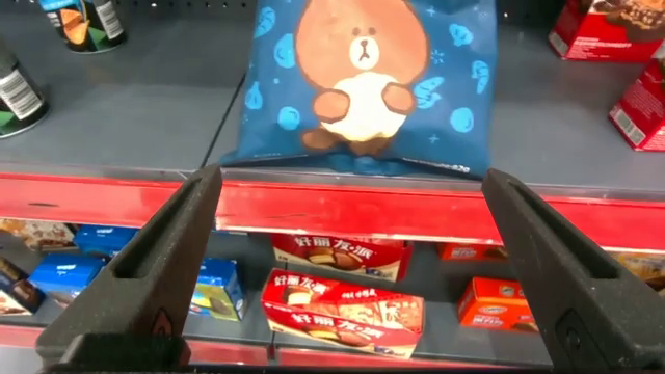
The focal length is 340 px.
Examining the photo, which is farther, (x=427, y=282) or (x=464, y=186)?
(x=427, y=282)

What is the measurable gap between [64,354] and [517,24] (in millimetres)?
536

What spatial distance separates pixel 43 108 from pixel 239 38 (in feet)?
0.712

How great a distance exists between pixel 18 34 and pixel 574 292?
62.4 centimetres

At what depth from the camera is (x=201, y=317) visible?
0.608 meters

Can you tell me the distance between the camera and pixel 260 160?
25.0cm

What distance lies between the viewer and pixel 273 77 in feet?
0.730

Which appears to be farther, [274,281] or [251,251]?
[251,251]

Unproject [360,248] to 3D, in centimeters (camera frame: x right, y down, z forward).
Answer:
(5.1, 11.2, 60.5)

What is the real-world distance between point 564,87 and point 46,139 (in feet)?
1.619

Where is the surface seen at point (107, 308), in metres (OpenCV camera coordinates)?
(-0.044, 0.024, 0.066)

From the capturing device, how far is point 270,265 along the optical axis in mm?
665

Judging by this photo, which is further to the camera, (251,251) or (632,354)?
(251,251)

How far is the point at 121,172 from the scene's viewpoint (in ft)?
0.887

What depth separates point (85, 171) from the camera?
0.271m

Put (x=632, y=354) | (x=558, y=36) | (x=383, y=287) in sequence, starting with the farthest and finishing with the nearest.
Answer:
(x=383, y=287) → (x=558, y=36) → (x=632, y=354)

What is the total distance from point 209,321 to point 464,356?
447mm

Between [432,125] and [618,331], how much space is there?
0.173 metres

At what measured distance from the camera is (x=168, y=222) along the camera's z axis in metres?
0.090

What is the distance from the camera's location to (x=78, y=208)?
0.925 feet

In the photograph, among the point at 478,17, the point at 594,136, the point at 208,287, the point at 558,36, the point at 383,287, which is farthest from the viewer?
the point at 383,287

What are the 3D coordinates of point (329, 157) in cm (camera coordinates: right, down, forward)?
(-0.1, -2.2, 26.0)

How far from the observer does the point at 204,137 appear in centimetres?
29.8
